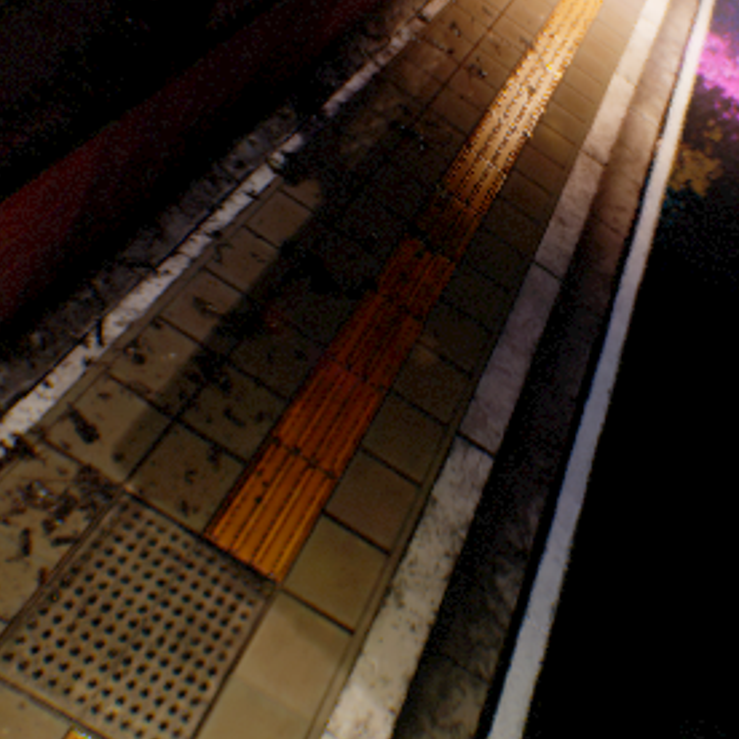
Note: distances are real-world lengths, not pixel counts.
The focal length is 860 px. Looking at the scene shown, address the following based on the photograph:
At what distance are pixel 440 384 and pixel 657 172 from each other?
136 inches

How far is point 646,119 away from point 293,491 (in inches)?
196

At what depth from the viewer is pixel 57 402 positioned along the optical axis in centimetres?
343

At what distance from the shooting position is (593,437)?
185 inches

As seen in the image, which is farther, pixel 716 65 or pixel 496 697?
pixel 716 65

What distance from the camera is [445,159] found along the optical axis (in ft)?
16.8

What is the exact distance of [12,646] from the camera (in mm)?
2998

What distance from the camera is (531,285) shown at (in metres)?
4.84

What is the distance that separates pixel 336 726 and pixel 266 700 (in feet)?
0.86

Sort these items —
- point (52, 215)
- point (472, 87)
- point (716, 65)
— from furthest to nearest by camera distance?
point (716, 65) > point (472, 87) > point (52, 215)

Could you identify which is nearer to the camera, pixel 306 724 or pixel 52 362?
pixel 306 724

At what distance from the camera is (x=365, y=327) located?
4.19 metres

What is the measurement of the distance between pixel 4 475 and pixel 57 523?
0.25 meters

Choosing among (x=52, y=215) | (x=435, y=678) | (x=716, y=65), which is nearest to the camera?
(x=52, y=215)

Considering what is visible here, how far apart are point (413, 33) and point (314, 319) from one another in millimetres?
2720

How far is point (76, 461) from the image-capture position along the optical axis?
11.0 feet

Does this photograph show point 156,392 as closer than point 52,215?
No

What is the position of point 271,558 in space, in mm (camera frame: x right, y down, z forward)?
(-335, 670, 3446)

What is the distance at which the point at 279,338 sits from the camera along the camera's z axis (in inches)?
156

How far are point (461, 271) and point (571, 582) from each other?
5.48 ft

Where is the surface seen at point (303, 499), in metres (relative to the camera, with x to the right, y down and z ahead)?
(-0.23, 0.49, 3.61)

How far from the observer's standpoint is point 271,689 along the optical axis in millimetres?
3220

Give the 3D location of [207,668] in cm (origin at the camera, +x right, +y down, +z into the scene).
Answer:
(-51, 96, 318)
